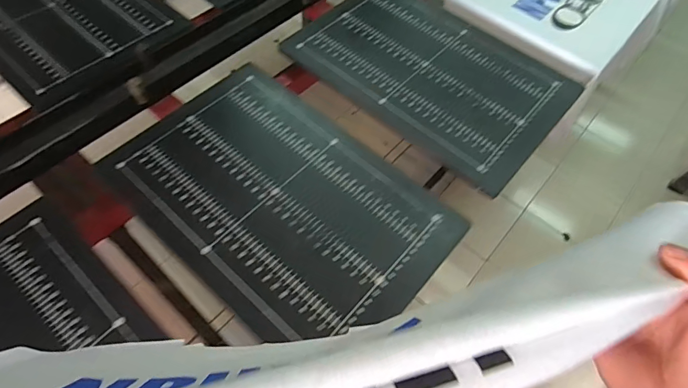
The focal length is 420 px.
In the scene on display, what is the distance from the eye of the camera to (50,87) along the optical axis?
3.023 feet

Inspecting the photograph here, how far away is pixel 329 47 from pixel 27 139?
661 millimetres

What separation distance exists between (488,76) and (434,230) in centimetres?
44.5

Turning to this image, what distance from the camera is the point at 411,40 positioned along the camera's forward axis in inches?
40.56

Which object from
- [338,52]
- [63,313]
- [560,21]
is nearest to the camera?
[63,313]

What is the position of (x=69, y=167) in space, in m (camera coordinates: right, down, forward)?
(-0.566, -0.055, 0.858)

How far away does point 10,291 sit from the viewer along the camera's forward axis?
690 millimetres

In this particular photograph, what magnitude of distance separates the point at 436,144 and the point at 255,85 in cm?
41.1

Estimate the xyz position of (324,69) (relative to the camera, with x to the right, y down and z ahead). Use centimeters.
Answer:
(-4.5, -28.1, 94.4)

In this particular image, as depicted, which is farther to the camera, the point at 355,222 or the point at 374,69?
the point at 374,69

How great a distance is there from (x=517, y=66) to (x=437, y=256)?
0.554 m

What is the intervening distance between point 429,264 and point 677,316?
1.541 ft

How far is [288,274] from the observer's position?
2.277ft

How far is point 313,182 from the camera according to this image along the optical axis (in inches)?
31.27

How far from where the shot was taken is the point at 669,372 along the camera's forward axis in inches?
9.42

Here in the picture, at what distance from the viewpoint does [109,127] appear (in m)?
0.856

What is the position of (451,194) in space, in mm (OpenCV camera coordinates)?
(446, 3, 1732)

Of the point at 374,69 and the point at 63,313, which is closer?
the point at 63,313

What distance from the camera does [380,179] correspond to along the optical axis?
2.635 ft

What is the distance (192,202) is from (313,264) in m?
0.255

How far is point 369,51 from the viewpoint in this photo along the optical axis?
3.293 feet

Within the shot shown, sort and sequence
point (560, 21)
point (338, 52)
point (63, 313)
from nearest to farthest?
1. point (63, 313)
2. point (338, 52)
3. point (560, 21)

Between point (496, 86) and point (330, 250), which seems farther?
point (496, 86)
